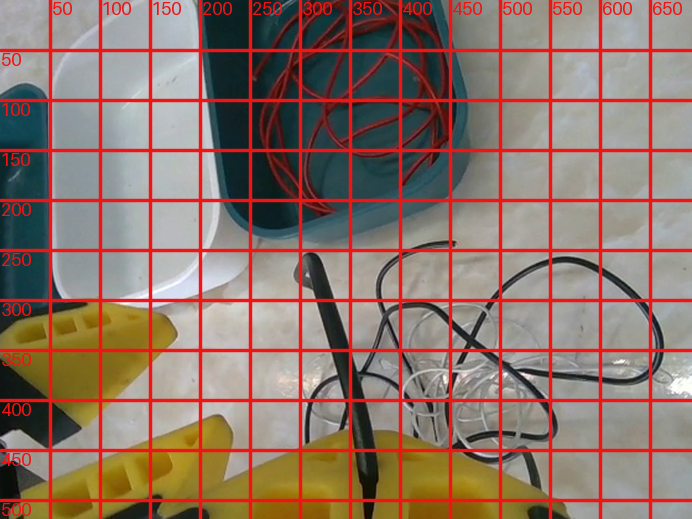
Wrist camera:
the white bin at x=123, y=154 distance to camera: 18in.
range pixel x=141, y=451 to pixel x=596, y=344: 9in.
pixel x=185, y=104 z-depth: 17in.
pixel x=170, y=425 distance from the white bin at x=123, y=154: 10in.
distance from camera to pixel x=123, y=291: 16in.
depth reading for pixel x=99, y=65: 17in.
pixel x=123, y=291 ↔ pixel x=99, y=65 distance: 8in.
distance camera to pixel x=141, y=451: 6in.
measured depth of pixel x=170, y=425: 15in.
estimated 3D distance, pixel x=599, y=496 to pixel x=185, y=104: 17in.
